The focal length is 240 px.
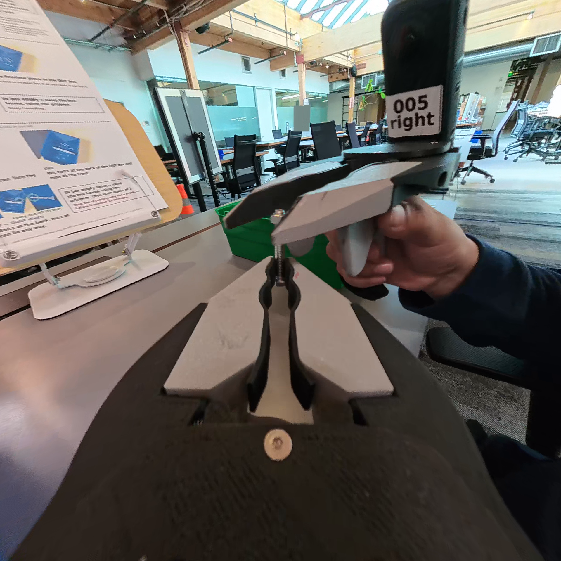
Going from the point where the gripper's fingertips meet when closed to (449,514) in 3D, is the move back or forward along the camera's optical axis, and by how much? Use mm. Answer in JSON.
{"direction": "back", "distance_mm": 112}

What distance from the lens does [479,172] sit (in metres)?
3.663

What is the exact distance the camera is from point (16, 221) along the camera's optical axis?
31.7 centimetres

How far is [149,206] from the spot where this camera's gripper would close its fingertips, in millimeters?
380

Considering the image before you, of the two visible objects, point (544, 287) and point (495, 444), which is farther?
point (495, 444)

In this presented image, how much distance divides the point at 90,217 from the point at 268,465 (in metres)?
0.457

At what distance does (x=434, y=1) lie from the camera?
12.6 cm

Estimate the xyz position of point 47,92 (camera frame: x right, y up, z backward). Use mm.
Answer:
(-366, 296, -370)

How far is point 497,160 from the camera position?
4.849 m

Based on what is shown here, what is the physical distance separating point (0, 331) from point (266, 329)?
0.519 m

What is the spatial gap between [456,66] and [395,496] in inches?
8.41

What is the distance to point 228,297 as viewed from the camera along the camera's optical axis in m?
0.098

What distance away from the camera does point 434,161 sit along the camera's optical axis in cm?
13.3

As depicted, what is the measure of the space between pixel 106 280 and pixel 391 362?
1.766 ft

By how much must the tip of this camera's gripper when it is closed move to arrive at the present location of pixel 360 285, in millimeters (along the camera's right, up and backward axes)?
(70, -19, -51)

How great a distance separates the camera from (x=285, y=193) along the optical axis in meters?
0.144

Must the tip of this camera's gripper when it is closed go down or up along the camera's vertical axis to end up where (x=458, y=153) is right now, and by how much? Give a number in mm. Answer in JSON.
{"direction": "up", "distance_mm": 63}

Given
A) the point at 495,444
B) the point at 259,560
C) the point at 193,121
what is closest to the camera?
the point at 259,560

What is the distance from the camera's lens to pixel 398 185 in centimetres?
11.5

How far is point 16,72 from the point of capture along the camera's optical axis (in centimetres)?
35.3

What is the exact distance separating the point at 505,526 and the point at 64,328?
0.484 m

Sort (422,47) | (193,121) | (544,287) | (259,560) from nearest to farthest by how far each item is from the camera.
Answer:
1. (259,560)
2. (422,47)
3. (544,287)
4. (193,121)

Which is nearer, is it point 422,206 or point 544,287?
point 422,206

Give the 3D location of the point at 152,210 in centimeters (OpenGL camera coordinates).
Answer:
(-22.7, 12.4, -41.8)

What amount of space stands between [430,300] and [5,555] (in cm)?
38.5

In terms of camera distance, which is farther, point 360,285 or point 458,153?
point 360,285

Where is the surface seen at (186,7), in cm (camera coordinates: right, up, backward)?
(-171.2, 496.1, -427.6)
